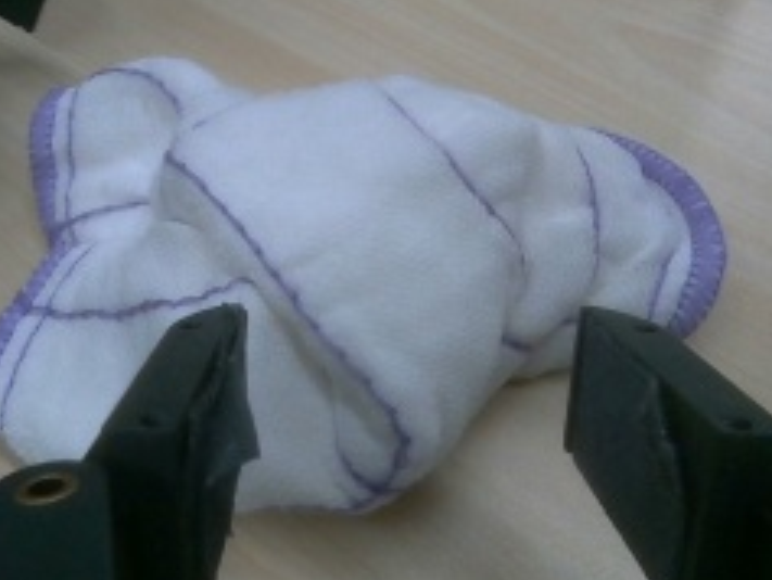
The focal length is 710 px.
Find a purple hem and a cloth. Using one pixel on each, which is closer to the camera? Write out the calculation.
Purple hem: pixel (662, 171), depth ≈ 16.2 cm
Cloth: pixel (408, 219), depth ≈ 12.7 cm
Comparison: 12.7 < 16.2
Answer: cloth
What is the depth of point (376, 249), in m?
0.125
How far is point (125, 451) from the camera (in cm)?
6.3
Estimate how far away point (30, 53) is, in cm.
23.3
